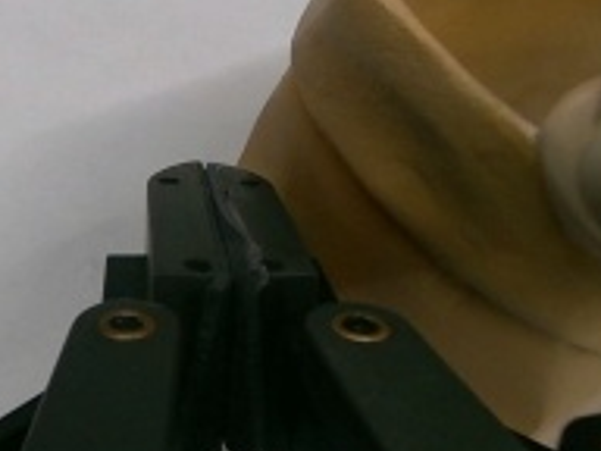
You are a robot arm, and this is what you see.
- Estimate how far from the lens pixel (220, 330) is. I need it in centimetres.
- 8.1 centimetres
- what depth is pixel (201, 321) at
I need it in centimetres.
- 8.0 centimetres
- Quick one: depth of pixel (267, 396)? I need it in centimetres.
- 8.3 centimetres
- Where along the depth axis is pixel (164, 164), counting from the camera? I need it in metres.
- 0.148 metres
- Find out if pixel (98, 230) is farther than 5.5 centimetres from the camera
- yes
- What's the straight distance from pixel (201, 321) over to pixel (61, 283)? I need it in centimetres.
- 5.9 centimetres
